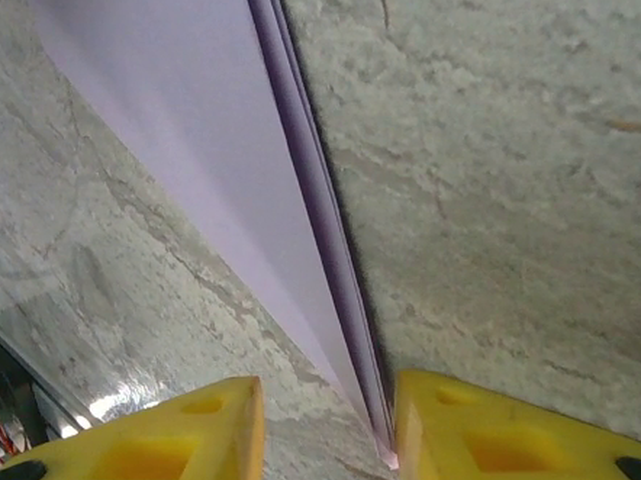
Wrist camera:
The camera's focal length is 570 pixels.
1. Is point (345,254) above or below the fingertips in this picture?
above
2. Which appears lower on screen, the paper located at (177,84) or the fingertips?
the fingertips
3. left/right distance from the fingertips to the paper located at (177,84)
left: 30 mm
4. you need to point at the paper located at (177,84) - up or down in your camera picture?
up
